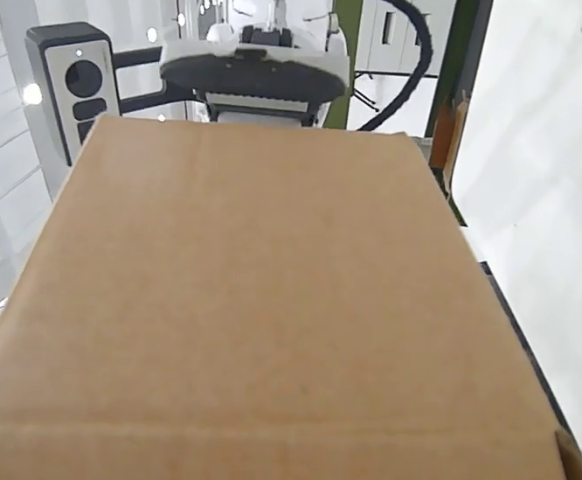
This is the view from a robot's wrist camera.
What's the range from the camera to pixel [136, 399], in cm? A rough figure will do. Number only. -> 6
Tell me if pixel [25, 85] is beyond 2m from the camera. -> yes
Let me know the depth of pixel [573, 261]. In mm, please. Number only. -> 310
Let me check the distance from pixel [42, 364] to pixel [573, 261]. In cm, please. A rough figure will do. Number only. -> 35
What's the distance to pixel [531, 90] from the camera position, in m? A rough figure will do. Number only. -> 0.38
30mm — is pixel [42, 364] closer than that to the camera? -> no
